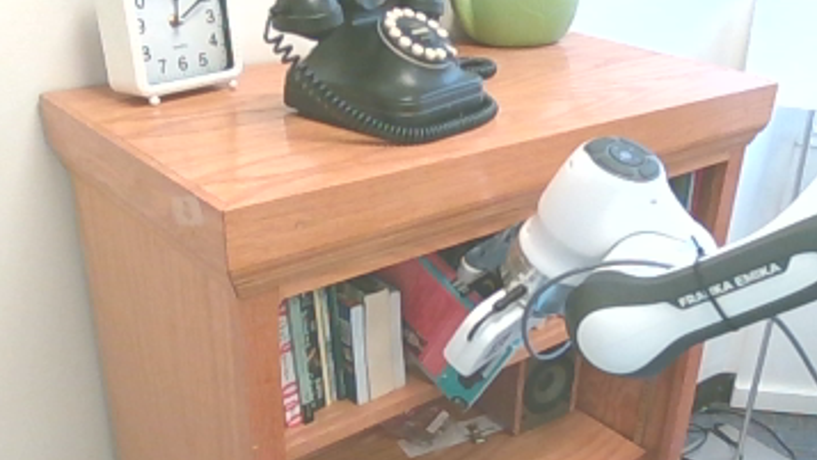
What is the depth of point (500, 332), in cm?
87.6
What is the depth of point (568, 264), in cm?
85.6
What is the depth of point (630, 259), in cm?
78.5
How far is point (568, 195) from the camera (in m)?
0.816
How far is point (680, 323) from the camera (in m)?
0.732
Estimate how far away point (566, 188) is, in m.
0.817
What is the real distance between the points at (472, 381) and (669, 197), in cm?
33.2
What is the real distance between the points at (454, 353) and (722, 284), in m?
0.294
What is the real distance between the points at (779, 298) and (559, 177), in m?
0.231
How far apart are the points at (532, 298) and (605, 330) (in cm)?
14.6
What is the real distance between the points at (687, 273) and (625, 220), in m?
0.113
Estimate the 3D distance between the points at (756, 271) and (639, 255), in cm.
12.2
